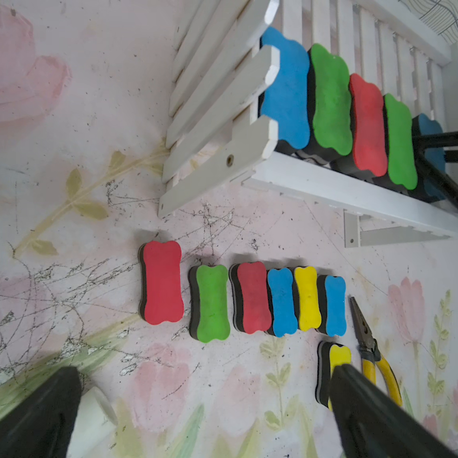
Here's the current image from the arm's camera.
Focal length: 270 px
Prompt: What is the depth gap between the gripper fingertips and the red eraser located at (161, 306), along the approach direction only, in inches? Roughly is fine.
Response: Around 5 in to go.

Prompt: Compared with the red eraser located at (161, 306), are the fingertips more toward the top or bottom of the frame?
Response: The fingertips are closer to the bottom edge than the red eraser located at (161, 306).

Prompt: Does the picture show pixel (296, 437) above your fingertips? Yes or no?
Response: No.

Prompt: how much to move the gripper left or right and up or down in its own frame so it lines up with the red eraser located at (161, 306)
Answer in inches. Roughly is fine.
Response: It's 2 in left and 3 in down.

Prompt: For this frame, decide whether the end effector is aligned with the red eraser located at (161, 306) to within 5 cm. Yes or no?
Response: No.

